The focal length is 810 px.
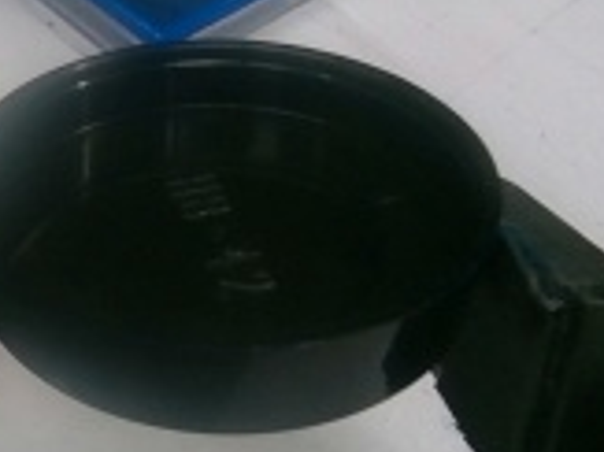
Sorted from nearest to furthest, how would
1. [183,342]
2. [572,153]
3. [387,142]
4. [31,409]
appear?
1. [183,342]
2. [387,142]
3. [31,409]
4. [572,153]

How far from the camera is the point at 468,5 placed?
32.4cm

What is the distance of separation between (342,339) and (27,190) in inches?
2.11

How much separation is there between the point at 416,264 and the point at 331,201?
23mm

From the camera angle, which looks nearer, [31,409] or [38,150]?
[38,150]

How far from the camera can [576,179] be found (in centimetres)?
27.6

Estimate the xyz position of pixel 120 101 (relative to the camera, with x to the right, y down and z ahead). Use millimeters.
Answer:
(-28, -19, 122)

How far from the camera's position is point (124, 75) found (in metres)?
0.12

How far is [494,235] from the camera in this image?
0.09 m

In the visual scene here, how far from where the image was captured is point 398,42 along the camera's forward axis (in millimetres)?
296

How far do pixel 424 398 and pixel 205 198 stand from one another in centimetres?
10.6

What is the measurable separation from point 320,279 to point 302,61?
0.04 meters

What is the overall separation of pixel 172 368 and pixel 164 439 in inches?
4.30

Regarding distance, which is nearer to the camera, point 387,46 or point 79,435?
point 79,435

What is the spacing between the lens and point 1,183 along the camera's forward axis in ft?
0.33

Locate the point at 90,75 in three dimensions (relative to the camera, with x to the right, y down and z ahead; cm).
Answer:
(-3.2, -2.3, 11.8)

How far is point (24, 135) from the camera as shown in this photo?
0.11 metres

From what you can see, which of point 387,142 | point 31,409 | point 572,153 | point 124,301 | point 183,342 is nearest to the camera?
point 183,342

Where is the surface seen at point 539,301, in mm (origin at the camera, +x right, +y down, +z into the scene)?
(21, 7, 81)

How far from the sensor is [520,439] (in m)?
0.08

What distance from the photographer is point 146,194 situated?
0.391 ft

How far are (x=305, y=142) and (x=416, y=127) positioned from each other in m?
0.02

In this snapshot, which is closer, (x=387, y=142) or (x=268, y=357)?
(x=268, y=357)
